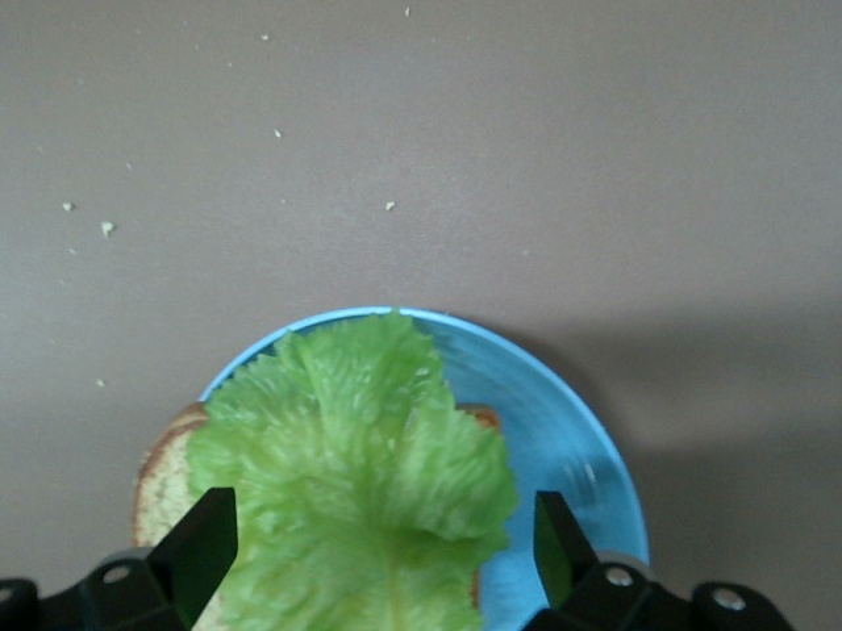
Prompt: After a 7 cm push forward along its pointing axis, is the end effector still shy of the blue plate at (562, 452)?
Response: Nope.

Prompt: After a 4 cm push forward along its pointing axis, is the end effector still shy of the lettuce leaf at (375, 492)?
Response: Nope.

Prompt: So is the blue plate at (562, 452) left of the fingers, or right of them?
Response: Right.

